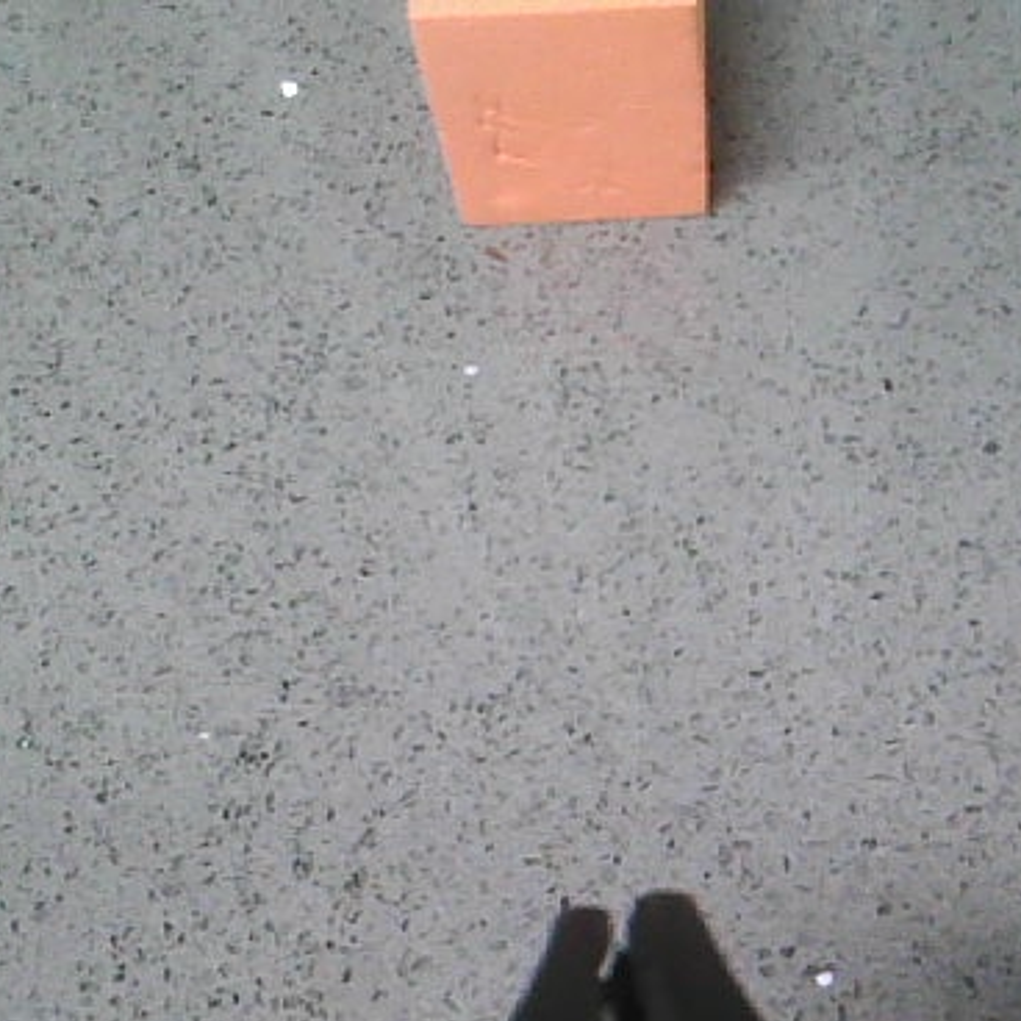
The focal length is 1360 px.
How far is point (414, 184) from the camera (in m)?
0.343
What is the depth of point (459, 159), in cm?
31.4
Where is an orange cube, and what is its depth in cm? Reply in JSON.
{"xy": [570, 117], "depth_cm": 30.2}
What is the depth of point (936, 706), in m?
0.272
